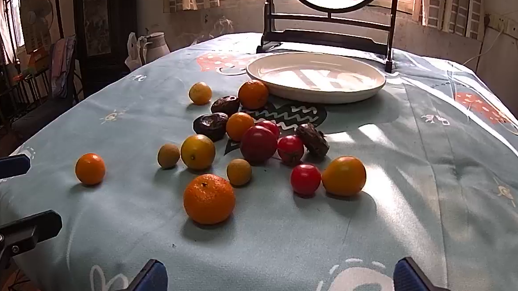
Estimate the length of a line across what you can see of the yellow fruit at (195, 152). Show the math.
Real size ≈ 3.7 cm
Edge pixels: (180, 152), (215, 152)
Size in the image = 215 − 180 = 35 px
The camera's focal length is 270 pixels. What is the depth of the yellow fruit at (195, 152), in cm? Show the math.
Distance from the camera = focal length × real size / size in the image = 270 × 3.7 / 35 = 28.5 cm
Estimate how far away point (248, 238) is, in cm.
21.6
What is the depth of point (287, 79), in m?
0.496
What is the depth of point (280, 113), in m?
0.398
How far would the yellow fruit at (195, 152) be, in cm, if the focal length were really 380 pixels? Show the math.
Distance from the camera = focal length × real size / size in the image = 380 × 3.7 / 35 = 40.2 cm
